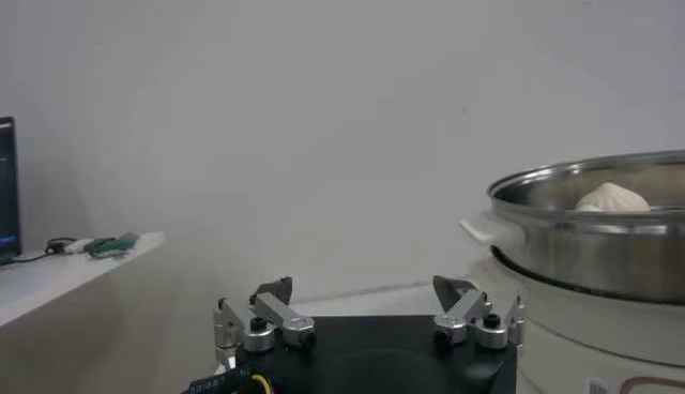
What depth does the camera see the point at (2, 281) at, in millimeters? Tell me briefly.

The z-distance from the camera to the point at (2, 281) is 456 millimeters.

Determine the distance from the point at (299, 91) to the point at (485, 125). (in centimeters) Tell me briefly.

The point at (299, 91) and the point at (485, 125) sit about 34.7 centimeters from each other.

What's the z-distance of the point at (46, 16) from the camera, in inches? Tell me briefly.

From where the picture was taken, the point at (46, 16) is about 25.8 inches away.

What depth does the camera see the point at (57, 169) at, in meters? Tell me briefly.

The point at (57, 169) lies at roughly 0.712 meters from the camera.

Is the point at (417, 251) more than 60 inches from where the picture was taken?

no

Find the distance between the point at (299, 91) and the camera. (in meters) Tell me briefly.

The point at (299, 91) sits 0.649 meters from the camera.

